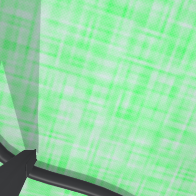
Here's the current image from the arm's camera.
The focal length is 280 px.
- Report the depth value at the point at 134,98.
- 13.3 cm.
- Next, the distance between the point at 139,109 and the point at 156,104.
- 0.8 cm.
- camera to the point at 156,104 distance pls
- 13.4 cm.
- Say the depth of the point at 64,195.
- 15.0 cm.
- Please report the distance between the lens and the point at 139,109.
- 13.5 cm.
